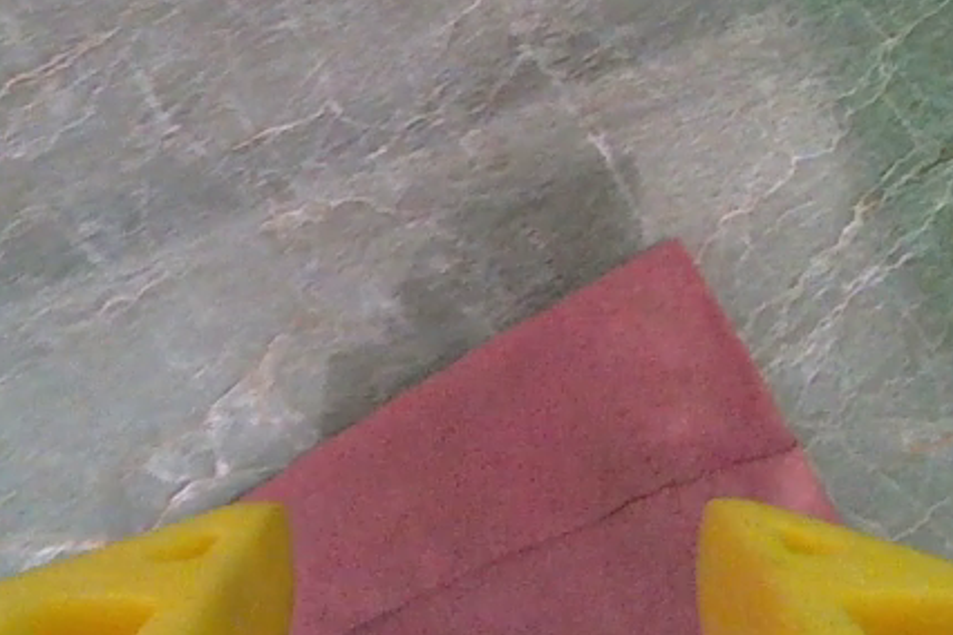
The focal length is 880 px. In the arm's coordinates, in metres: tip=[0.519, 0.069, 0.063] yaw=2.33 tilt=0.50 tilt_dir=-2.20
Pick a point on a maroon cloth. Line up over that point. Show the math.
Maroon cloth: at (493, 533)
Going straight down, the gripper lands at: (517, 457)
Offset right in the picture: about -0.004 m
Offset up in the picture: about -0.011 m
Picture right, in the arm's axes = (cos(yaw), sin(yaw)) = (cos(2.33), sin(2.33)) = (-0.688, 0.725)
Picture up, in the arm's axes = (-sin(yaw), cos(yaw)) = (-0.725, -0.688)
Move = offset right * picture right + offset up * picture up = -0.004 * (-0.688, 0.725) + (-0.011) * (-0.725, -0.688) = (0.011, 0.005) m
New position = tip + move = (0.519, 0.069) + (0.011, 0.005) = (0.530, 0.074) m
Length of the move = sqrt(0.011^2 + 0.005^2) = 0.012 m
Lined up to begin with (within 0.02 m)? 0.012 < 0.02, so yes
